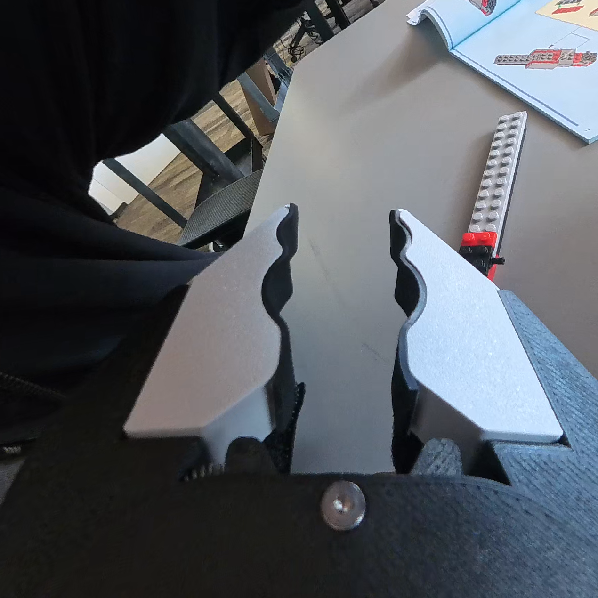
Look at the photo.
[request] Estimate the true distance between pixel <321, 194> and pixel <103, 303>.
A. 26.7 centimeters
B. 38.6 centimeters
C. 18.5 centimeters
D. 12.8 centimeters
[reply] C
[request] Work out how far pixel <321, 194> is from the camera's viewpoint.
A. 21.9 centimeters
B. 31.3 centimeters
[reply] B
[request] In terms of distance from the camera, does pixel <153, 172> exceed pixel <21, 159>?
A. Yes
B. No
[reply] A
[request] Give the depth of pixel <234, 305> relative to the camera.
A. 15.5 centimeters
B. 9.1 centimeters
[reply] B
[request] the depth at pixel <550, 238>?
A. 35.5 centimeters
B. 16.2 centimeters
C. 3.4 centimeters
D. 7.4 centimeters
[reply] B
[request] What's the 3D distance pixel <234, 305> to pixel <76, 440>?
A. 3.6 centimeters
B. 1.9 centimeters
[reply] A
